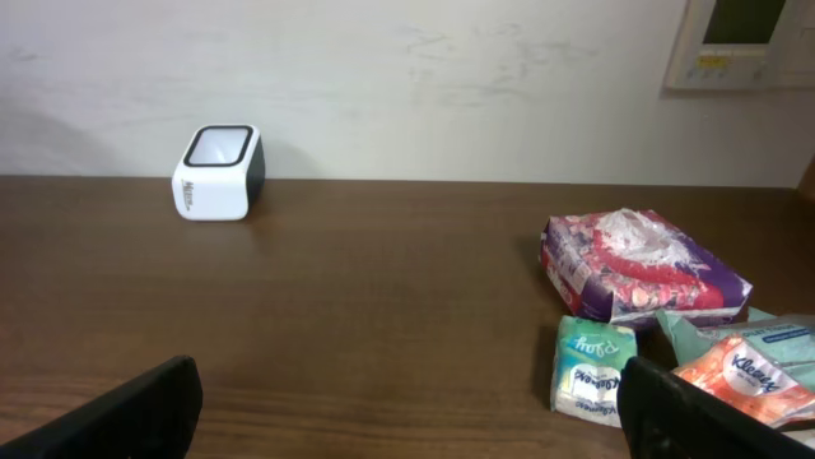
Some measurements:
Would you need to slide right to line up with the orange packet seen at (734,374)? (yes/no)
yes

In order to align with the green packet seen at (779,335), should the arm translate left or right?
right

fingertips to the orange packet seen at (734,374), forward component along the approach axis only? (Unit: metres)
0.118

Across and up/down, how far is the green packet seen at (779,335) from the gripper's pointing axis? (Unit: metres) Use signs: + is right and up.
0.252, -0.109

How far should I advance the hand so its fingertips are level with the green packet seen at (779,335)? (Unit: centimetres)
15.1

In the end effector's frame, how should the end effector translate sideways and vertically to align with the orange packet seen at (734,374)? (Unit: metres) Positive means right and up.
0.199, -0.112

